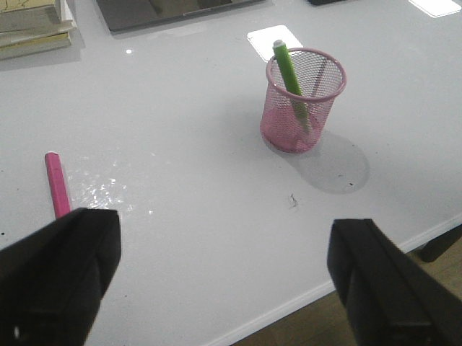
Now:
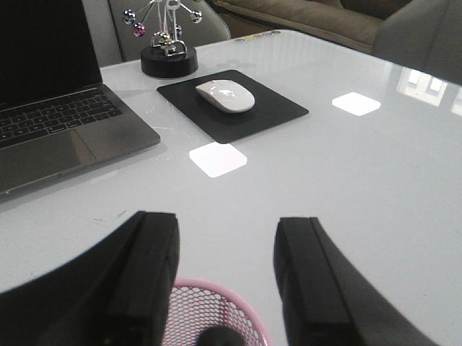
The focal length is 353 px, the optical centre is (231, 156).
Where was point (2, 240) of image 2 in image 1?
[186, 41]
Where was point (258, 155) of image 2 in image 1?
[340, 15]
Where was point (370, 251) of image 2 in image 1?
[400, 78]
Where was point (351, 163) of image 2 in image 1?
[405, 29]
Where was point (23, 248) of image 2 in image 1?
[198, 46]
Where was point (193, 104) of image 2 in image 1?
out of view
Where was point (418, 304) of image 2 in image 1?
[418, 105]
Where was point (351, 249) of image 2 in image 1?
[389, 75]
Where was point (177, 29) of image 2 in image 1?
out of view
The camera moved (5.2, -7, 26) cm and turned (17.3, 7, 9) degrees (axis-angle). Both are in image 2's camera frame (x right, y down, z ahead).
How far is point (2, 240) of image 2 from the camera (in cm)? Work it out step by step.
Same point in image 1: (186, 41)
Lens distortion: small
Corrected for the turn = (186, 41) rotated by (-17.3, -7, -9) degrees = (135, 161)
Shift in x = 135 - 2 = 133 px
Pixels from centre = 135 - 231 = -96 px
Depth = (focal length · move right - pixels from centre · move ahead) / shift = (353 · 5.2 - (-96) · 26) / 133 = (1835.6 - (-2496)) / 133 = 4331.6 / 133 = 32.6 cm
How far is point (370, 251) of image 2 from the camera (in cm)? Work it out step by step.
Same point in image 1: (400, 78)
Lens distortion: small
Corrected for the turn = (400, 78) rotated by (-17.3, -7, -9) degrees = (341, 166)
Shift in y = 166 - 251 = -85 px
Pixels from centre = 166 - 156 = 10 px
Depth = (focal length · move down - pixels from centre · move ahead) / shift = (353 · (-7) - 10 · 26) / (-85) = (-2471 - 260) / (-85) = -2731 / (-85) = 32.1 cm
